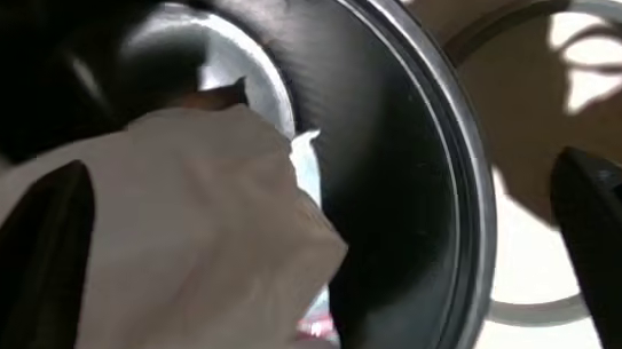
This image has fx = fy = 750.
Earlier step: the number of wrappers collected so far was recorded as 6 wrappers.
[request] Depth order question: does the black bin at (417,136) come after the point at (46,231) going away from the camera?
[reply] Yes
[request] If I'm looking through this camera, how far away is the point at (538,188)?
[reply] About 58.9 cm.
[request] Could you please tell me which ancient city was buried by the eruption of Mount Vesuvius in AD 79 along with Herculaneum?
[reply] Pompeii
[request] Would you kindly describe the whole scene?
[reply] The view looks down at a round, black, shiny container with a crumpled brownish-grey item in its opening and a bit of white and pink material beside it. Dark gripper fingers show at the left and right edges. To the right is a surface with bright patches, shadows and curved grey lines.
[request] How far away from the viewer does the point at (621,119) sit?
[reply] It's roughly 59.5 cm from the lens.
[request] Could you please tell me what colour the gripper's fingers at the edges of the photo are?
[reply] Black
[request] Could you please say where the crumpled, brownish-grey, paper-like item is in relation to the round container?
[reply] The crumpled item is in the opening of the round container.
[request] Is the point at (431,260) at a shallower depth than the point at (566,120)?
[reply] Yes
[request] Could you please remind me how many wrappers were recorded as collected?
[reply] 6 wrappers
